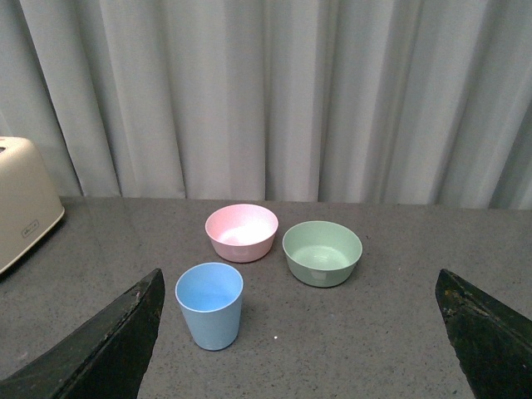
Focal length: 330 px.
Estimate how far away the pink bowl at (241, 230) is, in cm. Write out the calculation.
Physical size ≈ 11.2 cm
Edges: (207, 233), (274, 233)
Size in the image = 274 - 207 = 67 px
Distance from the camera = focal length * physical size / size in the image = 330 * 11.2 / 67 = 55.2 cm
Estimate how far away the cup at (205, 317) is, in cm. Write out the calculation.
Physical size ≈ 10.0 cm
Edges: (203, 348), (211, 262)
Size in the image = sqrt((211 - 203)^2 + (348 - 262)^2) = 86 px
Distance from the camera = focal length * physical size / size in the image = 330 * 10.0 / 86 = 38.4 cm
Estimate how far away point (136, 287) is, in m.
0.09
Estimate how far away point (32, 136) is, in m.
0.64
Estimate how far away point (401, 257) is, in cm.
54.4
